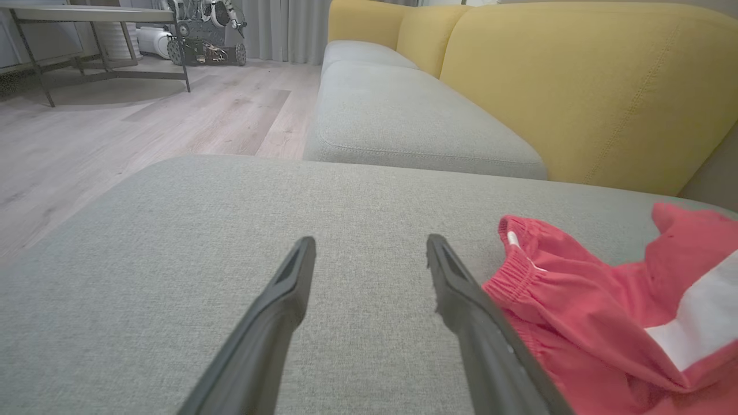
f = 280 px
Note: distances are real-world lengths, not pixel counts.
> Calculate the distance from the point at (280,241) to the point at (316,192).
0.096 m
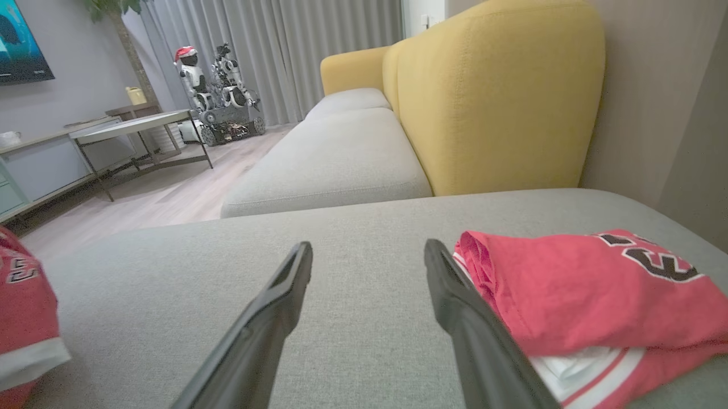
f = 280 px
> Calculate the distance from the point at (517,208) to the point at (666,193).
0.283 m
